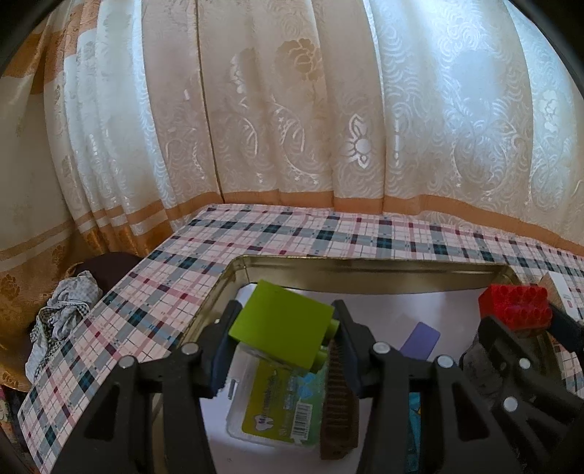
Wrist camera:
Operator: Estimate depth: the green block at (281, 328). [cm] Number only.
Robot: 9.0
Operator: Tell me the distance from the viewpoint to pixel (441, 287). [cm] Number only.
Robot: 17.9
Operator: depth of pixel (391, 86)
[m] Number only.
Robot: 0.209
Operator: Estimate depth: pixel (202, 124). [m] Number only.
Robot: 0.346
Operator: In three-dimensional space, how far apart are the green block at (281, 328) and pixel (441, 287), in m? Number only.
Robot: 0.179
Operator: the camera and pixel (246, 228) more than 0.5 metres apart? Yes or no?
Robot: No
